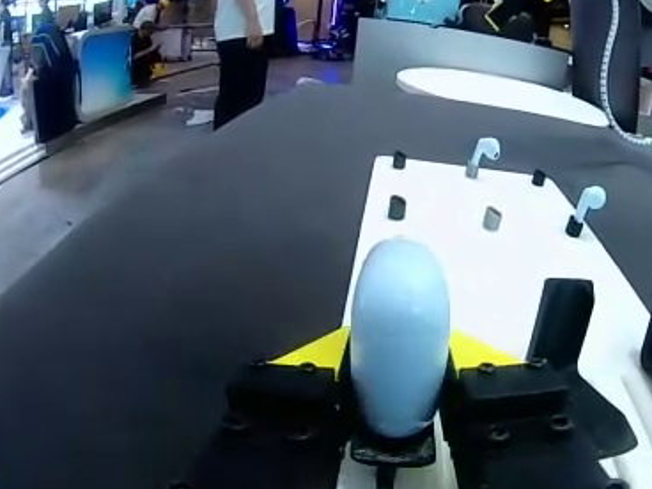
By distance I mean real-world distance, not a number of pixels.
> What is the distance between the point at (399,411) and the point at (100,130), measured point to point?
About 120.0 in
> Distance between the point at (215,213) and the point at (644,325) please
About 9.8 in
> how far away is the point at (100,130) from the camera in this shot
About 94.5 in
